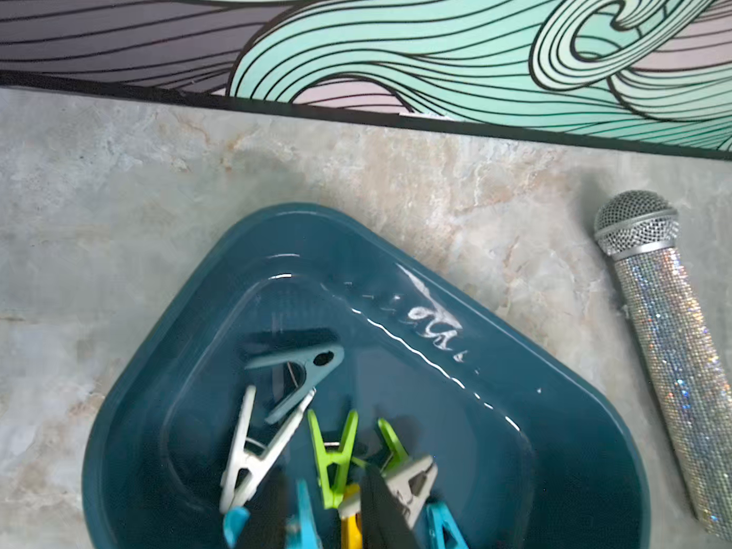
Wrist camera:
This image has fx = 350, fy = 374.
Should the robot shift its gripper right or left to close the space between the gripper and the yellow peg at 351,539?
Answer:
Right
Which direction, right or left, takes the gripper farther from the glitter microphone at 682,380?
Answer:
Left
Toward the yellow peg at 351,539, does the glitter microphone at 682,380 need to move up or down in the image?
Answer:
Down
